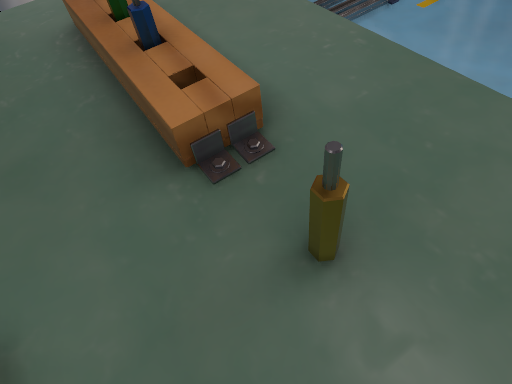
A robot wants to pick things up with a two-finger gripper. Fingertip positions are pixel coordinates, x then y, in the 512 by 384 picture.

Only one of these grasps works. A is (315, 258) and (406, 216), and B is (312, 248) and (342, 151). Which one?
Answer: B

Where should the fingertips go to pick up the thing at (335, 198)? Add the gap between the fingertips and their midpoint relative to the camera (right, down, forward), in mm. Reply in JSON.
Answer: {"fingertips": [[288, 191], [372, 199]], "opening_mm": 38, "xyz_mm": [34, 2, 160]}

